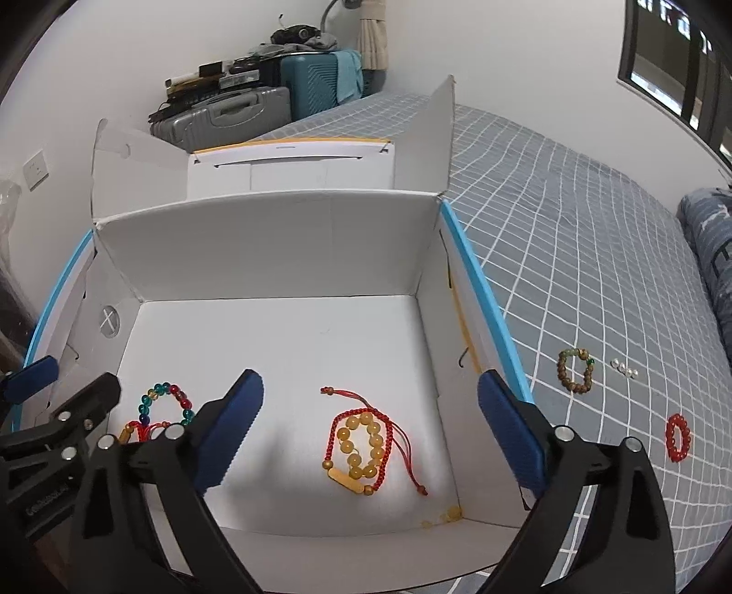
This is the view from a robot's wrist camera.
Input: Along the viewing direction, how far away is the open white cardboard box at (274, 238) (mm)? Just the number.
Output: 222
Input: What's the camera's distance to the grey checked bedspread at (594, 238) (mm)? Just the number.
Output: 469
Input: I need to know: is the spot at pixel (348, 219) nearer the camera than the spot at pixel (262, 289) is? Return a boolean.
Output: true
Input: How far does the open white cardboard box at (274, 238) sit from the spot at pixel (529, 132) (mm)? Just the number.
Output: 1071
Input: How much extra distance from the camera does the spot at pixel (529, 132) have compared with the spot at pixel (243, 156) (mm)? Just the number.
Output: 443
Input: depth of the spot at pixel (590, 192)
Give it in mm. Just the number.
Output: 633
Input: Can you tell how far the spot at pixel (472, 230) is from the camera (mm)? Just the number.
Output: 410
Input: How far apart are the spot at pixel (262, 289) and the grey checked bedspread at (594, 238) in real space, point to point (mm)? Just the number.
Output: 639
